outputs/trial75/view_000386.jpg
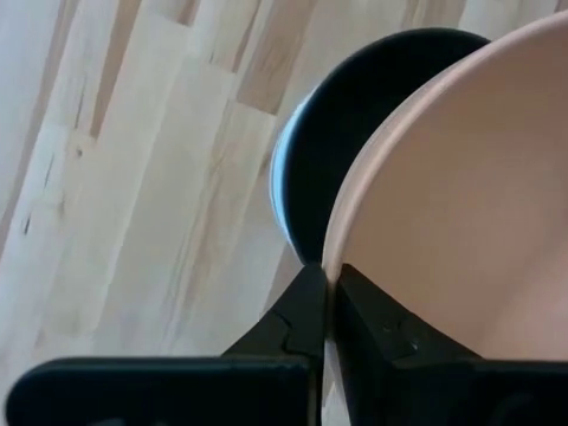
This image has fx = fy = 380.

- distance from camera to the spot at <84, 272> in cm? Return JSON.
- {"answer_cm": 33.2}
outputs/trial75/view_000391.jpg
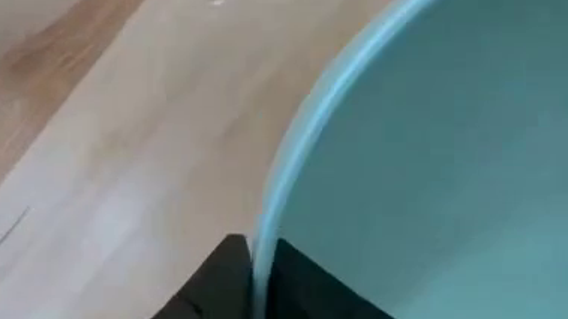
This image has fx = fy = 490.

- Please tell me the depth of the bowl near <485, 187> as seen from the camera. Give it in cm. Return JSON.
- {"answer_cm": 13.4}
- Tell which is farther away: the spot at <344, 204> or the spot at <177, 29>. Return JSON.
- {"answer": "spot at <177, 29>"}
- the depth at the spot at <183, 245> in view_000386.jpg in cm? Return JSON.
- {"answer_cm": 34.1}
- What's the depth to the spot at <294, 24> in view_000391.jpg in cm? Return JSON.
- {"answer_cm": 15.1}
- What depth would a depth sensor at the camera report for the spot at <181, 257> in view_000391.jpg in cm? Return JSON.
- {"answer_cm": 16.5}
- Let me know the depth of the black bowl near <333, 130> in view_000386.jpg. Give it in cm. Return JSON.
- {"answer_cm": 19.1}
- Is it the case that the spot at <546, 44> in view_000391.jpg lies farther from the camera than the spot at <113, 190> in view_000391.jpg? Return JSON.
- {"answer": false}
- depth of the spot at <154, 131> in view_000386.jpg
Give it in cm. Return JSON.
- {"answer_cm": 32.9}
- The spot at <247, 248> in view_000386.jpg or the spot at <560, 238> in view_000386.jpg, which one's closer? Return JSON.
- {"answer": "spot at <560, 238> in view_000386.jpg"}
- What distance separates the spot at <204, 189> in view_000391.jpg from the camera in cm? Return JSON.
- {"answer_cm": 16.0}
